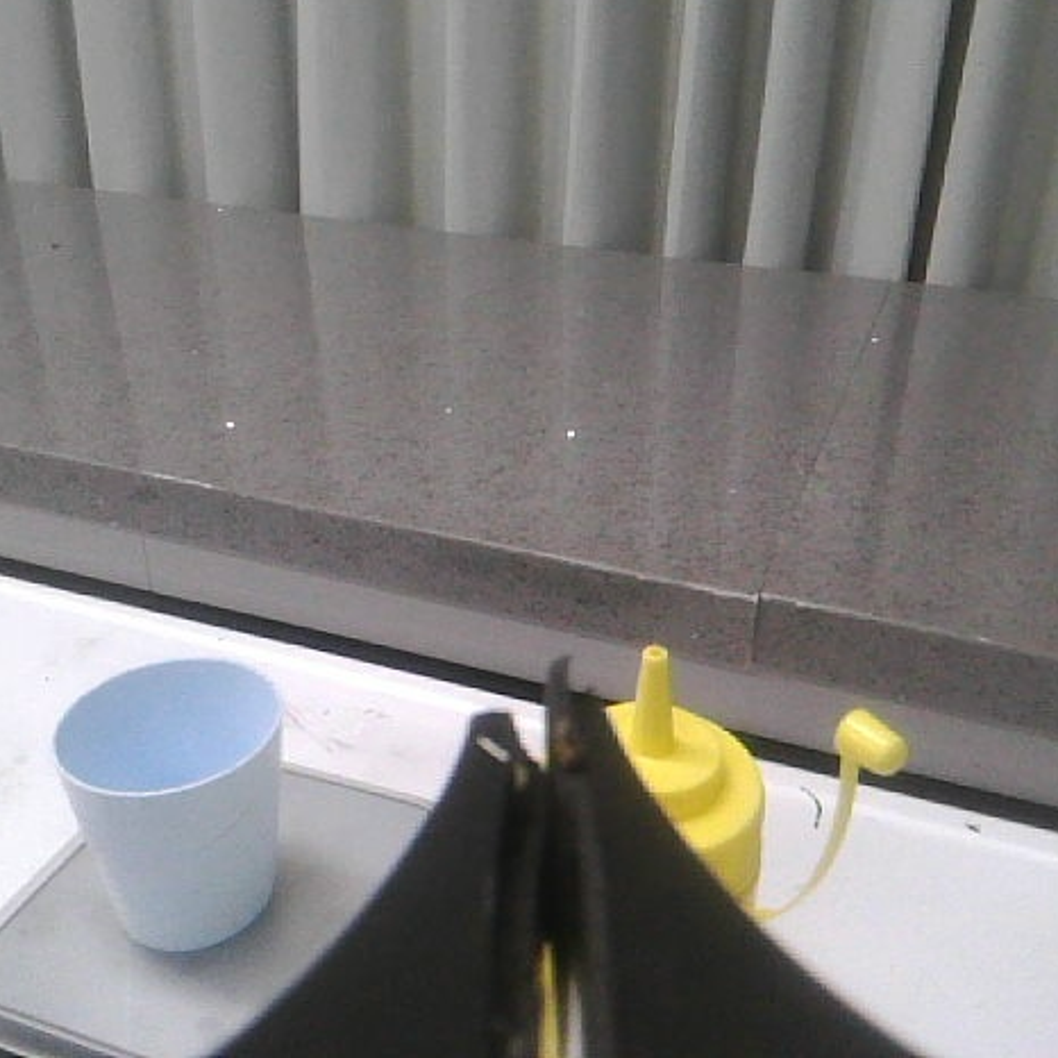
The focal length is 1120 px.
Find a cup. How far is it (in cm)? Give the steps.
Position in the image: (175, 798)
Endpoints: (168, 661), (168, 954)
Size in pixels = 954 - 661 = 293 px
Actual size ≈ 10.1 cm
Distance = focal length * actual size / size in pixels = 1120 * 10.1 / 293 = 38.6 cm
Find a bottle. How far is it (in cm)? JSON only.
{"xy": [702, 777], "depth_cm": 28.6}
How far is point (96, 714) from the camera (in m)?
0.40
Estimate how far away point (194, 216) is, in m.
1.24
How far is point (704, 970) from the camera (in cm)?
6.9
